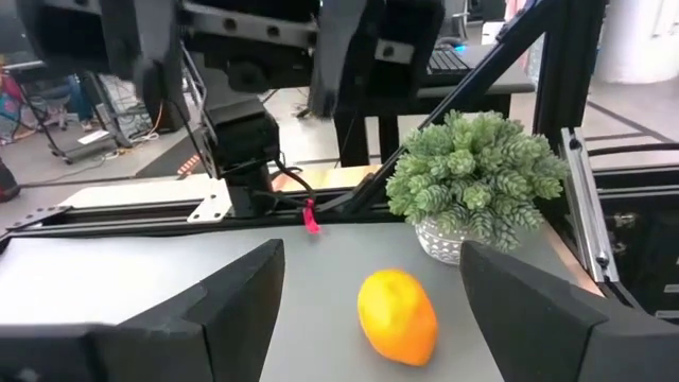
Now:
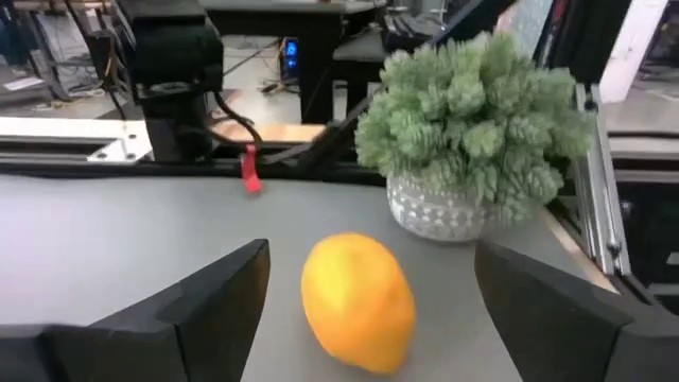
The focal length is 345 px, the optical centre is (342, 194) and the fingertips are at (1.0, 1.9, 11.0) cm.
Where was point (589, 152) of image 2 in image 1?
[575, 184]
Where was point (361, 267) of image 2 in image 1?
[395, 292]
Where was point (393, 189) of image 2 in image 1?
[419, 228]
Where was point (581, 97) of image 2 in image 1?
[567, 138]
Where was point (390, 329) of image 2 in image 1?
[419, 335]
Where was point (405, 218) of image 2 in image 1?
[431, 249]
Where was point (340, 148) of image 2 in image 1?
[376, 194]
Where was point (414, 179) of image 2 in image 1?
[433, 222]
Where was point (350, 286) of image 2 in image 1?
[389, 306]
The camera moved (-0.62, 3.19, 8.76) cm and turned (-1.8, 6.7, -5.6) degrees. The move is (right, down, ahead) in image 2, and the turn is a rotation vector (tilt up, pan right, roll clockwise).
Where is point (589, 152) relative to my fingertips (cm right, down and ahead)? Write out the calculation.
Same point in image 1: (575, 184)
Lens distortion: small
Corrected for the turn = (575, 184) rotated by (1.8, -6.7, 5.6) degrees = (521, 194)
Parallax in x = 521 - 589 = -68 px
Pixels from centre = 521 - 342 = 179 px
Depth = (focal length * move right - pixels from centre * move ahead) / parallax = (345 * (-0.62) - 179 * 8.76) / (-68) = (-213.9 - 1568.04) / (-68) = -1781.94 / (-68) = 26.2 cm
Right of the camera ≈ 19.0 cm
Down from the camera ≈ -3.2 cm
From the fingertips = (right, down, depth) - fingertips = (19.0, -3.2, 26.2) - (1.0, 1.9, 11.0) = (18.0, -5.1, 15.2) cm
Between the fingers? no
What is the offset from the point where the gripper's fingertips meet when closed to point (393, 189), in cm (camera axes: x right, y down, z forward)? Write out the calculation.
Same point in image 1: (419, 228)
Lens distortion: small
Corrected for the turn = (419, 228) rotated by (1.8, -6.7, 5.6) degrees = (374, 222)
Parallax in y = 222 - 189 = 33 px
Pixels from centre = 222 - 194 = 28 px
Depth = (focal length * move down - pixels from centre * move ahead) / parallax = (345 * 3.19 - 28 * 8.76) / 33 = (1100.55 - 245.28) / 33 = 855.27 / 33 = 25.9 cm
Right of the camera = (x - centre x) * depth / focal length = (393 - 342) * 25.9 / 345 = 3.8 cm
Down from the camera = (y - centre y) * depth / focal length = (189 - 194) * 25.9 / 345 = -0.4 cm
From the fingertips = (right, down, depth) - fingertips = (3.8, -0.4, 25.9) - (1.0, 1.9, 11.0) = (2.8, -2.3, 14.9) cm
Between the fingers? no
